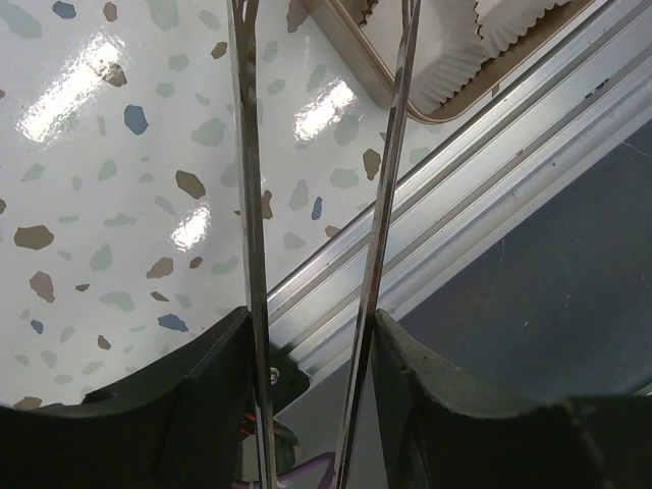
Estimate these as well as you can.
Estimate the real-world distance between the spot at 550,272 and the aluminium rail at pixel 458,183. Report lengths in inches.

5 inches

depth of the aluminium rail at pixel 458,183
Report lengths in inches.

11 inches

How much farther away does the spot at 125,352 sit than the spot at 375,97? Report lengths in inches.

2 inches

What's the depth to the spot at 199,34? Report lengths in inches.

8 inches

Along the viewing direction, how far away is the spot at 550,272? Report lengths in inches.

13 inches

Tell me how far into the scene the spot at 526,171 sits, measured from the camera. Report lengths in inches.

11 inches

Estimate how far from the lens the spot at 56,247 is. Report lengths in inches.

9 inches

